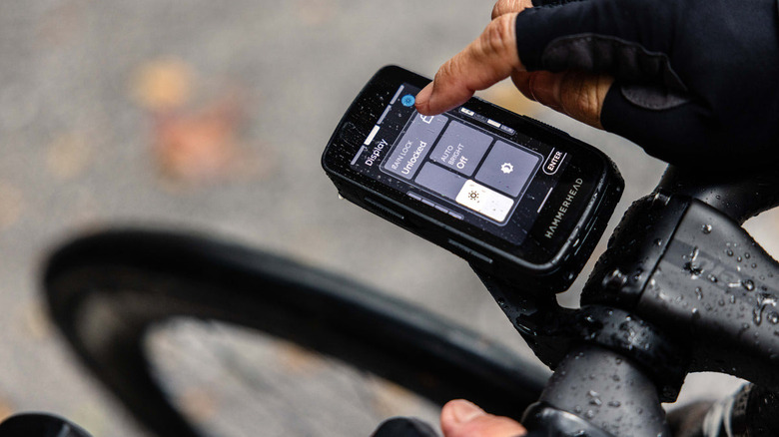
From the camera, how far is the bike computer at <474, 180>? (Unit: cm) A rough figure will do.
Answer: 40 centimeters.
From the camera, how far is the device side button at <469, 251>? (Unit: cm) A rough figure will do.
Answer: 39 centimeters.
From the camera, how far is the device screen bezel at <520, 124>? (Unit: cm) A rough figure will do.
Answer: 41 centimeters.
